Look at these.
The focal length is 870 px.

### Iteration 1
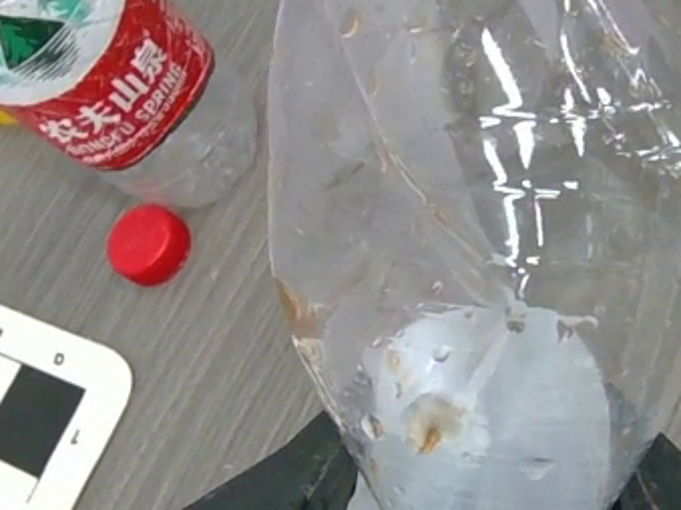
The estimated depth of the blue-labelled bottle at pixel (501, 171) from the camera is 3.2 inches.

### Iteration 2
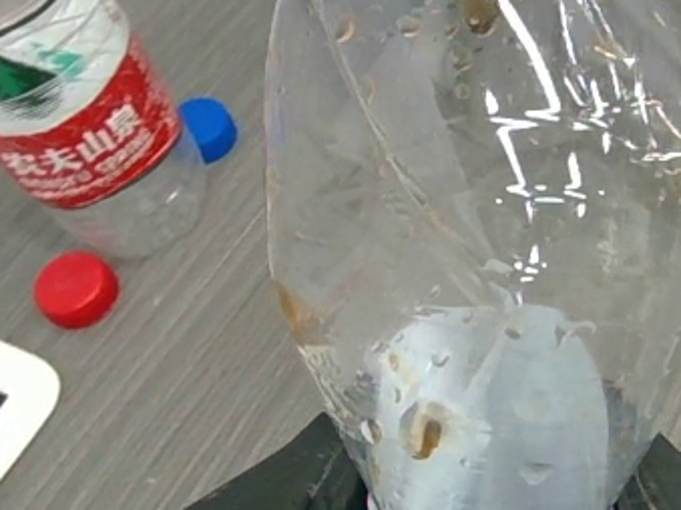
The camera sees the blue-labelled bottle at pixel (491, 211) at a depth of 3.2 inches.
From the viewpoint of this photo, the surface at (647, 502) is 3.4 inches away.

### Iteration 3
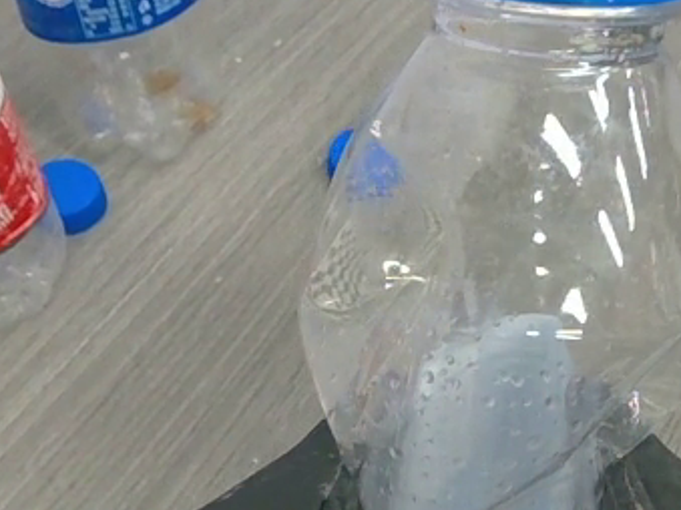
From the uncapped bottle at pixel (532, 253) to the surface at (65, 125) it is 13.6 inches.
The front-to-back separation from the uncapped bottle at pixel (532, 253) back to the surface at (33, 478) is 8.8 inches.
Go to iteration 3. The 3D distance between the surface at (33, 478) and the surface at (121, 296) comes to 3.0 inches.
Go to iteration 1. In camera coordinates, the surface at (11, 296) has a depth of 15.6 inches.
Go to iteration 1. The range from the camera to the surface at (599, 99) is 3.2 inches.
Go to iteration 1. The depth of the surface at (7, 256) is 16.0 inches.
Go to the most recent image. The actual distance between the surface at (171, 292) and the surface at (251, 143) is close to 3.2 inches.
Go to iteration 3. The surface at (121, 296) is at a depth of 13.9 inches.
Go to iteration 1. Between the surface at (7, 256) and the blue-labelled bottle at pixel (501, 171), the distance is 14.2 inches.
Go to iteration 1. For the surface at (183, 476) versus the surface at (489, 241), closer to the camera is the surface at (489, 241).
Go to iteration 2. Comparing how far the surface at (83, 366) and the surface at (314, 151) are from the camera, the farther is the surface at (83, 366).
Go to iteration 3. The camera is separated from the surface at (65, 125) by 15.8 inches.
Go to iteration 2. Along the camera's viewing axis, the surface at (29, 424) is 14.0 inches out.
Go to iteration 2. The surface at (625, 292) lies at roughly 3.1 inches from the camera.
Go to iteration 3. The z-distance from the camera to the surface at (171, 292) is 13.9 inches.
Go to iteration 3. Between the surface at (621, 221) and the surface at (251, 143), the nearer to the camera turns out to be the surface at (621, 221).
